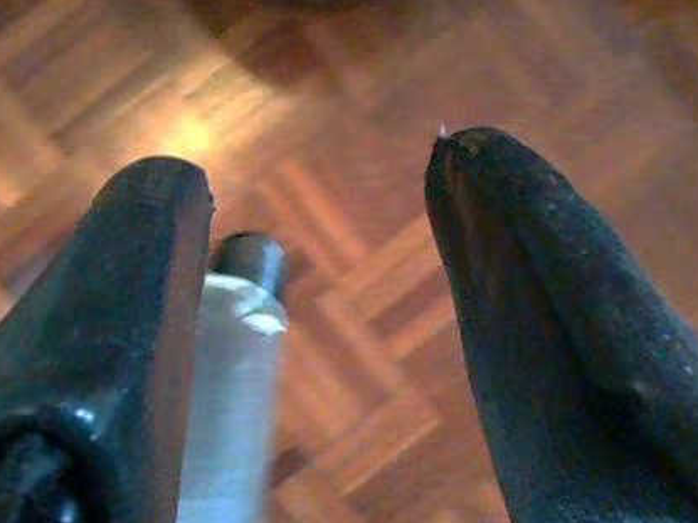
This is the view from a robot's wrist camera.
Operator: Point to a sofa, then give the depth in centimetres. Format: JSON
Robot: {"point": null, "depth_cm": null}
Operator: What's the distance from my viewpoint to the parquet floor near (333, 126) in centimetres? Format: JSON
Robot: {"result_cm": 63.7}
Operator: Please give distance of the spot at (641, 78) from the spot at (564, 214). I need it in centimetres. Format: JSON
Robot: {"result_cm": 65.5}
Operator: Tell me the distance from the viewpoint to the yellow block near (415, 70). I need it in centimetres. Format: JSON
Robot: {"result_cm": null}
Operator: Not the pixel distance, the real one: how far is the spot at (357, 330) from the spot at (485, 15) in centimetres? Format: JSON
Robot: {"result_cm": 32.5}
